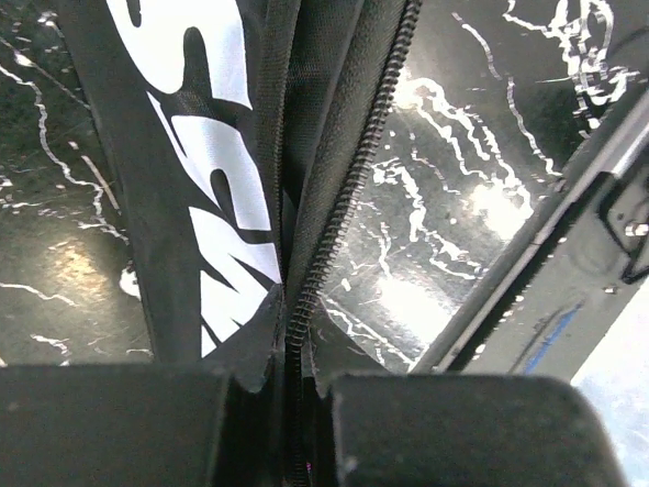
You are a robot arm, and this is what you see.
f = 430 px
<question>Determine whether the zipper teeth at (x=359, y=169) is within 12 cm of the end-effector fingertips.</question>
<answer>Yes</answer>
